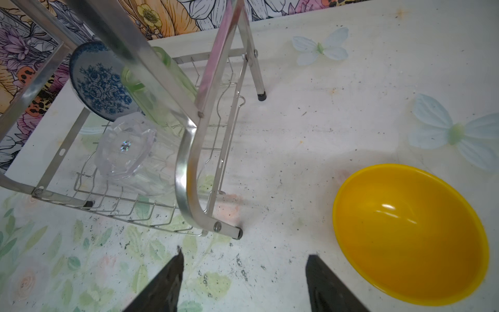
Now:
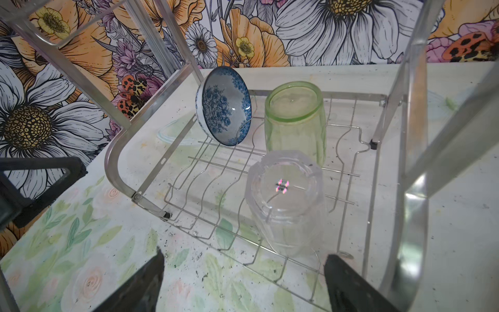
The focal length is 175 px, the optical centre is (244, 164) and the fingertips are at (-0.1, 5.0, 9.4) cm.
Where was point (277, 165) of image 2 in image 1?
[119, 129]
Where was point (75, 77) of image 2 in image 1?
out of view
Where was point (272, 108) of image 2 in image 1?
[128, 77]
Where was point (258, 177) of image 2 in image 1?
[107, 143]
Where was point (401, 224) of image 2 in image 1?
[180, 150]
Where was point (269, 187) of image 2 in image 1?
[116, 149]
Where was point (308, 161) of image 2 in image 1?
[141, 119]
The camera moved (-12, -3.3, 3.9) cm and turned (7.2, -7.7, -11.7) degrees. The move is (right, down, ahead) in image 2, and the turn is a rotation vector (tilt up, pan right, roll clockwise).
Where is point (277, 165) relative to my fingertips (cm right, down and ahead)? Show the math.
In image 1: (119, 129)
Lens distortion: small
With the camera's turn undone = (119, 129) rotated by (-7.2, 7.7, 11.7) degrees = (160, 133)
Disparity in x = 160 − 277 = -117 px
Pixels from centre = 160 − 244 = -84 px
Depth = (focal length × move right − pixels from centre × move ahead) ÷ disparity = (175 × (-12) − (-84) × 3.9) ÷ (-117) = (-2100 − (-327.6)) ÷ (-117) = -1772.4 ÷ (-117) = 15.1 cm
Right of the camera = (x − centre x) × depth ÷ focal length = (277 − 244) × 15.1 ÷ 175 = 2.8 cm
Down from the camera = (y − centre y) × depth ÷ focal length = (165 − 164) × 15.1 ÷ 175 = 0.1 cm
From the fingertips = (right, down, depth) − fingertips = (2.8, 0.1, 15.1) − (-0.1, 5.0, 9.4) = (2.9, -4.9, 5.7) cm
Between the fingers? no
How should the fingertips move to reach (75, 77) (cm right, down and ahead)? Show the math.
In image 1: out of view, so can't triangulate
Depth by eye ≈ 18.9 cm
Right of the camera ≈ -18.3 cm
Down from the camera ≈ -8.9 cm
From the fingertips = (right, down, depth) − fingertips = (-18.3, -8.9, 18.9) − (-0.1, 5.0, 9.4) = (-18.2, -13.9, 9.5) cm
Between the fingers? no
